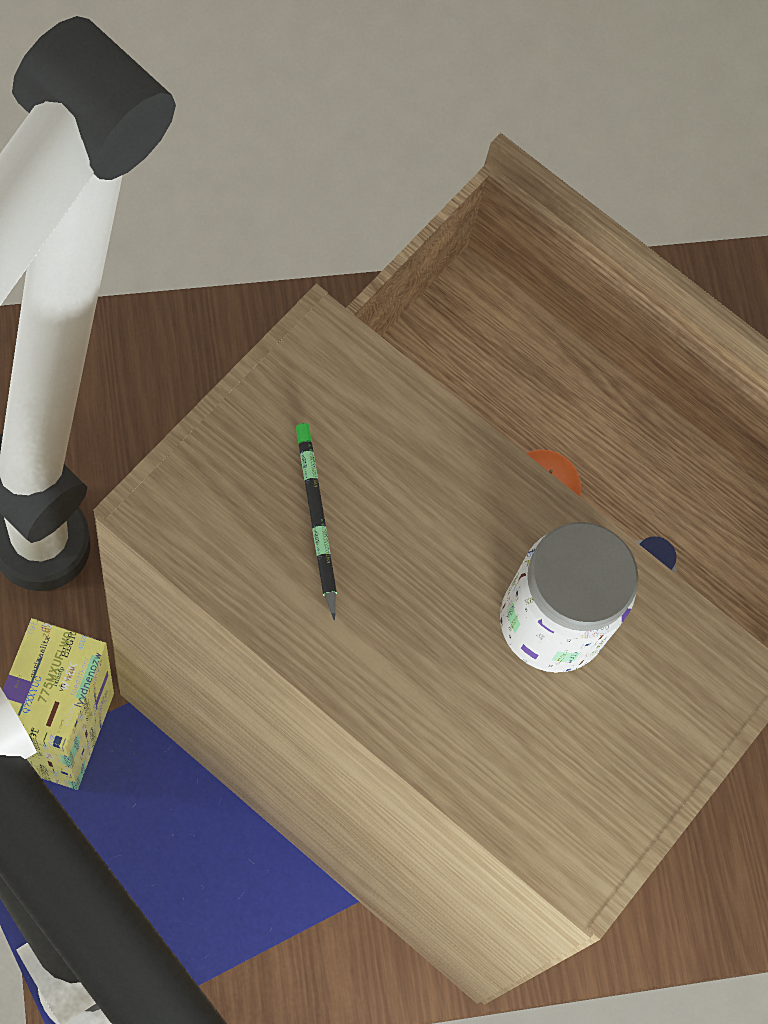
The distance from the camera to the pen located at <317, 516> is 4.1ft.
The distance from the camera to the jar located at <569, 596> is 3.7ft.
The distance from the camera to the box located at <60, 698> is 4.9ft.
The distance from the camera to point <450, 304> is 4.9ft.
The distance from the camera to point <600, 271> is 4.6ft.
The distance from the camera to point <388, 139> is 9.6ft.
From the lens, point <56, 130> is about 3.7ft away.
